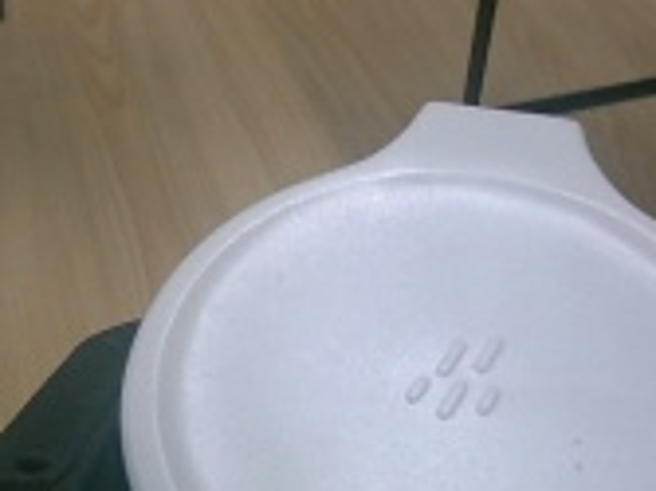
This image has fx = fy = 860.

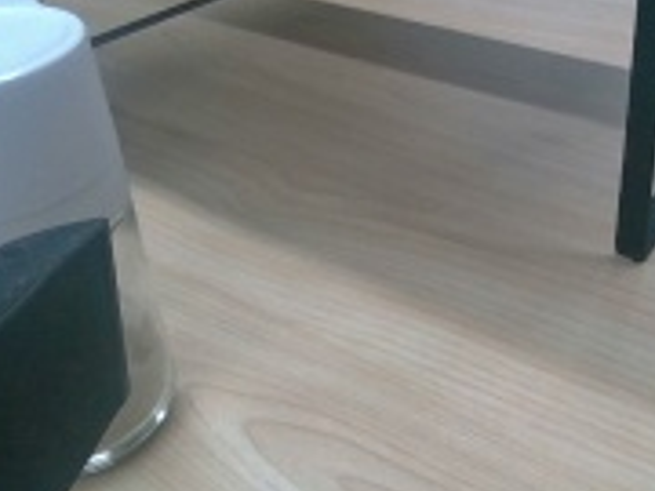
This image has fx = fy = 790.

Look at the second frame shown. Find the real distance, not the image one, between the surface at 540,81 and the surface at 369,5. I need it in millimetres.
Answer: 224 mm
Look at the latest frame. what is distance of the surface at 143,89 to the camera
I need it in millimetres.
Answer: 602 mm
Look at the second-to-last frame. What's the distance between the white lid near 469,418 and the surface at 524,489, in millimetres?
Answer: 9 mm
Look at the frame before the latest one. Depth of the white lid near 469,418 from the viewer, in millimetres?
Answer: 78 mm
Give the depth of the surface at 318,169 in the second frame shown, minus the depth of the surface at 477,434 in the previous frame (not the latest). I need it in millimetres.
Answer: 406 mm
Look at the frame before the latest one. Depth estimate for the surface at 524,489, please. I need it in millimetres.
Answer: 72 mm
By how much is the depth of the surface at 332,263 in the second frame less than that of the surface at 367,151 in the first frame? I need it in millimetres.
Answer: 152 mm
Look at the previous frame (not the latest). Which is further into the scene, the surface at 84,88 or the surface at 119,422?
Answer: the surface at 84,88
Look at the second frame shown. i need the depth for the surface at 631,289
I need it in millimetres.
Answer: 358 mm
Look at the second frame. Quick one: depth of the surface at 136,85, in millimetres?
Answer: 607 mm
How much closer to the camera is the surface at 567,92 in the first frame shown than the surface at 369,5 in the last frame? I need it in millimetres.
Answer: 110 mm
